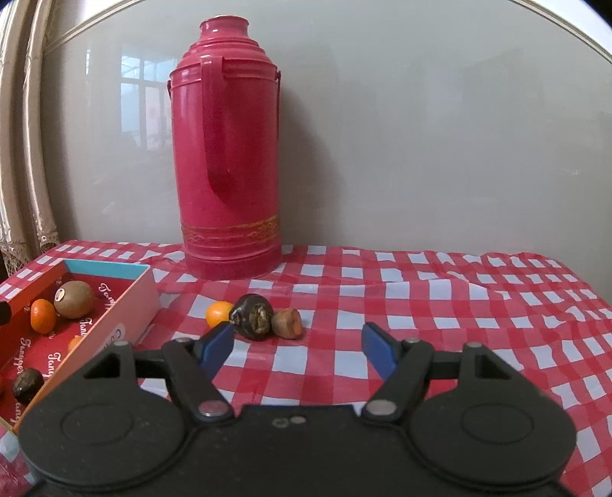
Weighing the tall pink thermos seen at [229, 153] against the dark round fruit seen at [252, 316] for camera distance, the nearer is the dark round fruit.
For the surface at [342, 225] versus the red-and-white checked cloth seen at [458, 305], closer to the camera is the red-and-white checked cloth seen at [458, 305].
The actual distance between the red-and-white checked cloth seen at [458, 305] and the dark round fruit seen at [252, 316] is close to 24.6 centimeters.
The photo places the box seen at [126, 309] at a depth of 23.9 centimeters.
